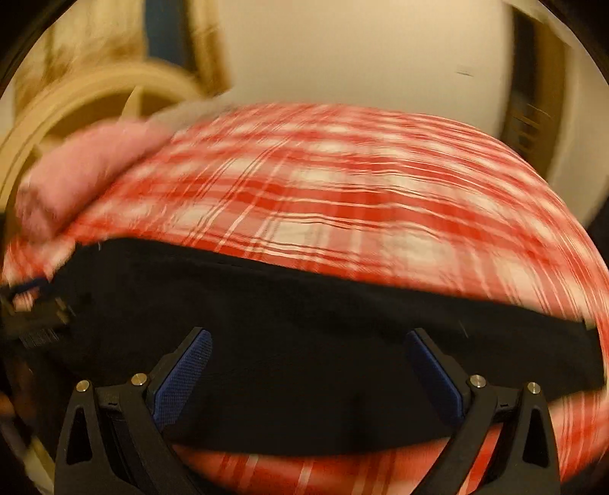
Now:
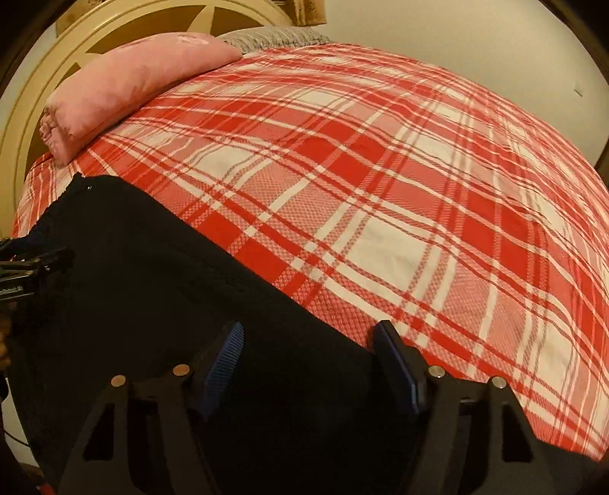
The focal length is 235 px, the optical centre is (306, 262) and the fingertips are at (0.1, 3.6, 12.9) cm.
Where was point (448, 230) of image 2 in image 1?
[325, 215]
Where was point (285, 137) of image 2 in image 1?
[225, 196]
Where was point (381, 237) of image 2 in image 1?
[288, 228]
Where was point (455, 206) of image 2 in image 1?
[330, 203]
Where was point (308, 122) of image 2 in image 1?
[237, 183]
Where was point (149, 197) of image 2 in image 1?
[156, 241]
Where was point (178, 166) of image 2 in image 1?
[166, 223]
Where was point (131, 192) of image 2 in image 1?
[140, 241]
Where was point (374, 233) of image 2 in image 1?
[284, 227]
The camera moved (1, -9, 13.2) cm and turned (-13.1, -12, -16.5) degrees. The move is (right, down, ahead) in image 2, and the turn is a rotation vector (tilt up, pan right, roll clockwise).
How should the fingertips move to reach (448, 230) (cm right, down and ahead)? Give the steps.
In image 1: (325, 215)
Lens distortion: large, but it mostly cancels out here
Corrected for the turn = (325, 215) rotated by (13.1, 12, 16.5) degrees = (402, 168)
Parallax in y = 168 − 230 = -62 px
Pixels from centre = 168 − 262 = -94 px
Depth = (focal length × move down − pixels from centre × move ahead) ÷ parallax = (235 × (-9) − (-94) × 13.2) ÷ (-62) = (-2115 − (-1240.8)) ÷ (-62) = -874.2 ÷ (-62) = 14.1 cm
Right of the camera ≈ 9.9 cm
Down from the camera ≈ -2.2 cm
Offset = (right, down, depth) − fingertips = (9.9, -2.2, 14.1) − (0.1, 3.6, 12.9) = (9.8, -5.8, 1.2) cm
Would the fingertips close on that exact spot? no
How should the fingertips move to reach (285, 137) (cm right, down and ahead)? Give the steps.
In image 1: (225, 196)
Lens distortion: too large to triangulate
Depth by eye ≈ 20.9 cm
Right of the camera ≈ -2.1 cm
Down from the camera ≈ -12.4 cm
Offset = (right, down, depth) − fingertips = (-2.1, -12.4, 20.9) − (0.1, 3.6, 12.9) = (-2.2, -16.0, 8.0) cm
Would the fingertips close on that exact spot? no
